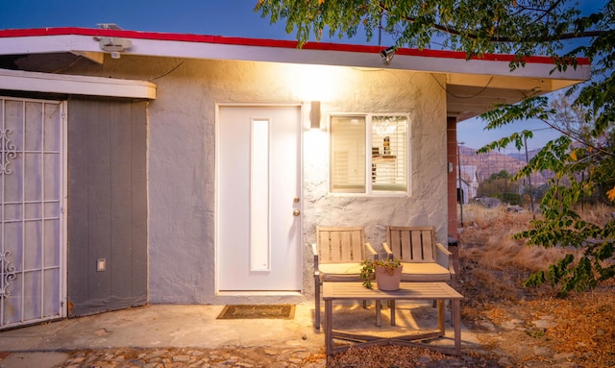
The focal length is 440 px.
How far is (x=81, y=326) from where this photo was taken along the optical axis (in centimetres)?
450

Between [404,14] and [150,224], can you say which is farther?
[150,224]

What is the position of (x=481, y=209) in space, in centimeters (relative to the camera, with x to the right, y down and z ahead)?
(561, 83, 1408)

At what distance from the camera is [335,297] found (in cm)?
375

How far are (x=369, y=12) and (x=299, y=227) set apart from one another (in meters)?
2.61

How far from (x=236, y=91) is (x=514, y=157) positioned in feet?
35.2

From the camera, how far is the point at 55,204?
4707 mm

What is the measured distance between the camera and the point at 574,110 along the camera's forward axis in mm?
12289

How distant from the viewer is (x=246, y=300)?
5.22 meters

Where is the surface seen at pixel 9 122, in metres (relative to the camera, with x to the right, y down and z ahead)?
(-3.01, -0.62, 4.41)

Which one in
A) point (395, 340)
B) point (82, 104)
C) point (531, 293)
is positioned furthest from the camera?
point (531, 293)

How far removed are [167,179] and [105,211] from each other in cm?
77

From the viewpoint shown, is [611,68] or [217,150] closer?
[611,68]

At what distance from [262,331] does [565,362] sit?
105 inches

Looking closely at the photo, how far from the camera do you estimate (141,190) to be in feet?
16.9

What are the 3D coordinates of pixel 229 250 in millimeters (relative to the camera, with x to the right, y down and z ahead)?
(-961, 814, 5375)

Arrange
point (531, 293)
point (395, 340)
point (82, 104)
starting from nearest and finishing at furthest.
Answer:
1. point (395, 340)
2. point (82, 104)
3. point (531, 293)

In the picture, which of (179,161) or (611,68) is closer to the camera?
(611,68)

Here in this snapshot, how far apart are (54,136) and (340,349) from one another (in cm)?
369

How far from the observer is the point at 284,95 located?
527 centimetres

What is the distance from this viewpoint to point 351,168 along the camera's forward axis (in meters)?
5.39

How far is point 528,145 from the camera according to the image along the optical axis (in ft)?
35.8

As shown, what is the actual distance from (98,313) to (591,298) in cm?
589
